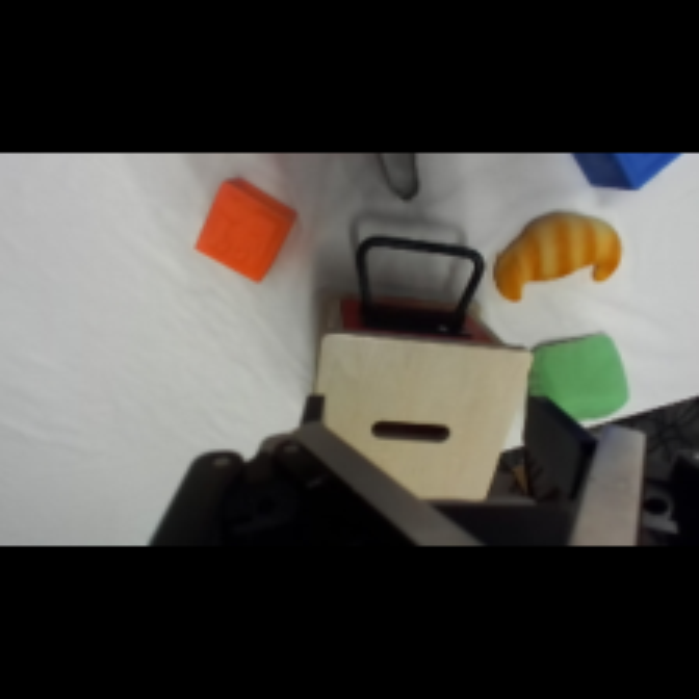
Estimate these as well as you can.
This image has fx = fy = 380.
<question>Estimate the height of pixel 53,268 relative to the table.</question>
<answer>It's 0.0 cm up.</answer>
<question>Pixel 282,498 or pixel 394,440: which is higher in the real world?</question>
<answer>It's pixel 282,498.</answer>
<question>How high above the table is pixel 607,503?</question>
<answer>Its height is 29.5 cm.</answer>
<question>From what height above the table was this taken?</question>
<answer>It's 35.2 cm up.</answer>
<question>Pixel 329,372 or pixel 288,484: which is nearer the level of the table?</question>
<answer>It's pixel 329,372.</answer>
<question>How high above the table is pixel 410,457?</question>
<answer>Its height is 11.3 cm.</answer>
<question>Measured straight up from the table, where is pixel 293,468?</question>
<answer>Its height is 27.4 cm.</answer>
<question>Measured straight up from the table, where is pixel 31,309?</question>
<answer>Its height is 0.0 cm.</answer>
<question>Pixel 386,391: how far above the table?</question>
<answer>Its height is 11.2 cm.</answer>
